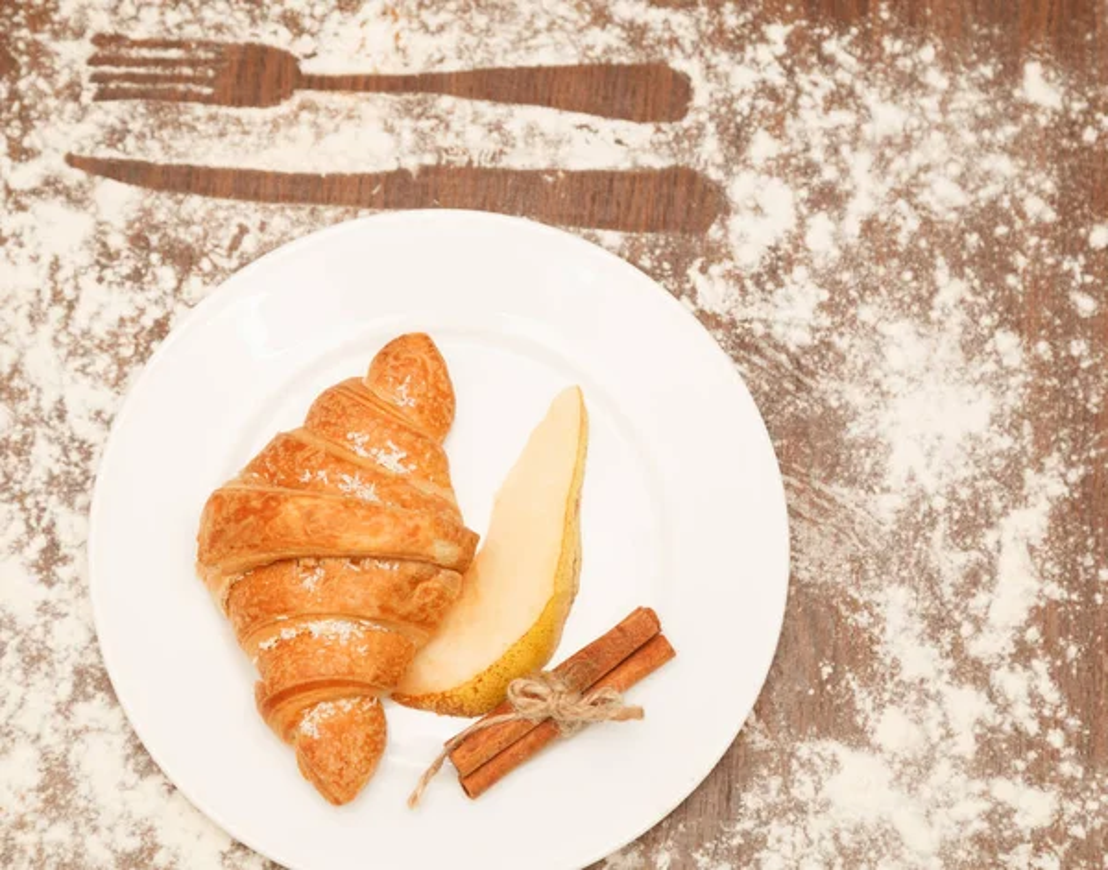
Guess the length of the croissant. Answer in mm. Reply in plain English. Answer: Probably 134mm.
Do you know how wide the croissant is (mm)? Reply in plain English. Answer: Probably around 81mm.
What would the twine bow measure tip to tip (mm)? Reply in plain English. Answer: I'd say 72mm.
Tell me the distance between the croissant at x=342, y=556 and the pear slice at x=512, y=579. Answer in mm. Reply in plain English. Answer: Roughly 57mm in a straight line.
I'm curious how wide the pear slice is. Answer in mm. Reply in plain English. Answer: About 34mm, judging by the image.
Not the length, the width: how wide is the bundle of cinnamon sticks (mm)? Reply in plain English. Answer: That'd be about 21mm.
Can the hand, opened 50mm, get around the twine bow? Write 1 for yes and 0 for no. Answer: 1
